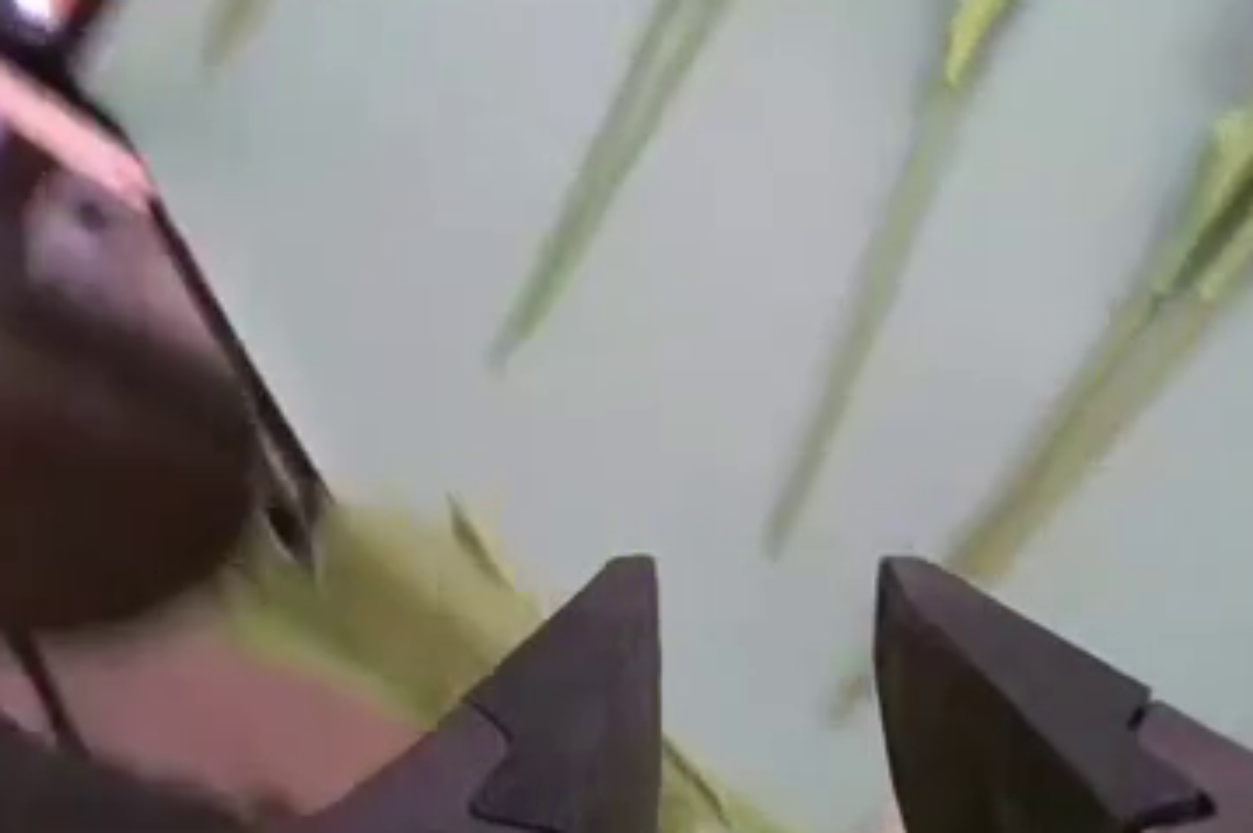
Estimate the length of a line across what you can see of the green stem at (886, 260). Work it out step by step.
True span ≈ 18.3 cm
Edges: (775, 554), (951, 90)
Apparent span = √((951 − 775)² + (554 − 90)²) = 496 px
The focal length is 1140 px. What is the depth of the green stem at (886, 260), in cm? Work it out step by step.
Depth = focal length × true span / apparent span = 1140 × 18.3 / 496 = 42.1 cm
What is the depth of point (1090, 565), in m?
0.360
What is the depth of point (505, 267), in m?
0.533
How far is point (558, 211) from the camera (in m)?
0.521
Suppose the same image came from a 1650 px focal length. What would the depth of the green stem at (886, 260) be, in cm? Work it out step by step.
Depth = focal length × true span / apparent span = 1650 × 18.3 / 496 = 60.9 cm
